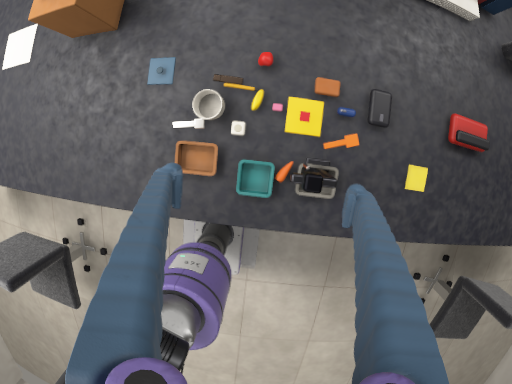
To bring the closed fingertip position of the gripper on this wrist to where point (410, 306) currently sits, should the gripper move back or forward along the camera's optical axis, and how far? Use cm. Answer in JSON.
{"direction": "back", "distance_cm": 22.4}

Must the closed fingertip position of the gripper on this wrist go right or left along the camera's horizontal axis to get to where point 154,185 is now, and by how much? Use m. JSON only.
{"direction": "left", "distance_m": 0.096}

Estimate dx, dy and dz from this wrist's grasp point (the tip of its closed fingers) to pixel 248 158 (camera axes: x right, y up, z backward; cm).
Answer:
(-3.6, 12.2, -63.0)

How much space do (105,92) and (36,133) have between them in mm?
484

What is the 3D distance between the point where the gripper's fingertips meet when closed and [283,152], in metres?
0.64

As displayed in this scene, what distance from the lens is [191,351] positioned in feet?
6.80

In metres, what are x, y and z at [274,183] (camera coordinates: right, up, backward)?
(0.068, 0.031, -0.949)

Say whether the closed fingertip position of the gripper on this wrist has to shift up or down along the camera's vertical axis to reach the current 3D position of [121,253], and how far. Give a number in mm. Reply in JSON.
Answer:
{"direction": "down", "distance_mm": 25}

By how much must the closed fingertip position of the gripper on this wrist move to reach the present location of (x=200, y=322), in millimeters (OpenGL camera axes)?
(-183, -408, -426)

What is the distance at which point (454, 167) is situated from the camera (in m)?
0.90

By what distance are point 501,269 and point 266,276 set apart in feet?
8.36

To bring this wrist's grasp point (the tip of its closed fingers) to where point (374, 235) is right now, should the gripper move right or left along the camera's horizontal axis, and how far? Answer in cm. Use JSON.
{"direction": "right", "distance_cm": 6.6}

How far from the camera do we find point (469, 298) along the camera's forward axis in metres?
1.24

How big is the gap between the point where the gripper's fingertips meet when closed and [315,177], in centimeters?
36.4

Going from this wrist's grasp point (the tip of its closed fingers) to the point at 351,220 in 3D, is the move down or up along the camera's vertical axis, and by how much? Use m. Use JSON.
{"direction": "down", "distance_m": 0.030}

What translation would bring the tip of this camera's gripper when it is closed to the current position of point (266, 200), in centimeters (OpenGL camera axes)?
(3.0, -3.1, -66.1)

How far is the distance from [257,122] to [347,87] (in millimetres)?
360

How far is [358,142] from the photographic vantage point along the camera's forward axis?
2.931 ft

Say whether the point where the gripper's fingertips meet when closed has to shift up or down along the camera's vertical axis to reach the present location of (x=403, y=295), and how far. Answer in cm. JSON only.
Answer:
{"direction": "down", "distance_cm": 4.1}

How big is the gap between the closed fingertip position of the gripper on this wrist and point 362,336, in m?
0.23
